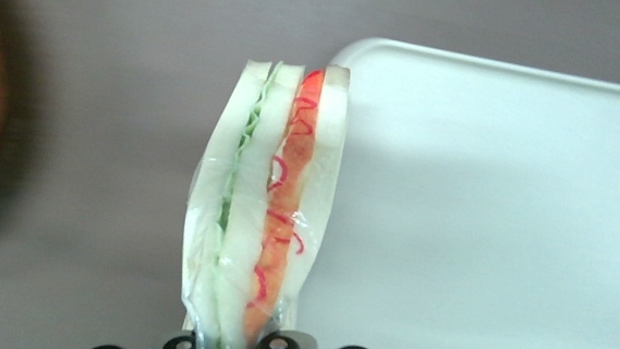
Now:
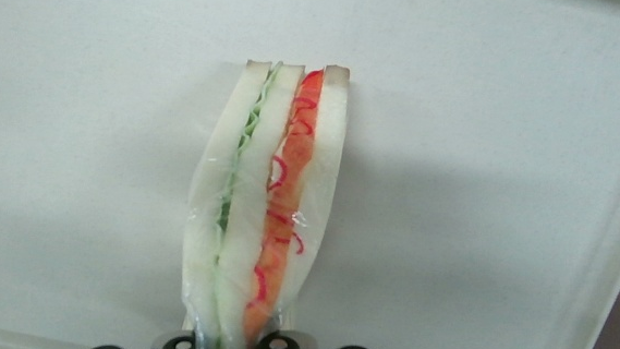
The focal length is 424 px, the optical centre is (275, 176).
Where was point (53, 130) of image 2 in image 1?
[396, 226]
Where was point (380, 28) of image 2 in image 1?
out of view
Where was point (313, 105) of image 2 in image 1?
moved
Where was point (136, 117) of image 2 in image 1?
[458, 216]
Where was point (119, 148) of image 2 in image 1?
[442, 238]
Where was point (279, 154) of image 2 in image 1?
moved
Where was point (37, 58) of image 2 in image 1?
[392, 177]
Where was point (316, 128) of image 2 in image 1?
moved
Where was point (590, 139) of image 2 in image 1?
out of view
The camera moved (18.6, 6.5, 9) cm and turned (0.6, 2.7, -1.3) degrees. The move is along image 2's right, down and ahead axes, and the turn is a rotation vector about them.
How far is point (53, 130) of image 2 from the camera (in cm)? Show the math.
Match in image 1: (396, 226)
Lens distortion: small
Without the rotation = (396, 226) rotated by (-0.6, -2.7, 1.3) degrees = (374, 232)
Parallax in x = 374 − 53 = 321 px
Pixels from centre = 374 − 275 = 99 px
Depth = (focal length × move right − pixels from centre × move ahead) / parallax = (424 × 18.6 − 99 × 9) / 321 = (7886.4 − 891) / 321 = 6995.4 / 321 = 21.8 cm
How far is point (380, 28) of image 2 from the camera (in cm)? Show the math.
Match in image 1: out of view, so can't triangulate
Estimated depth ≈ 20.3 cm
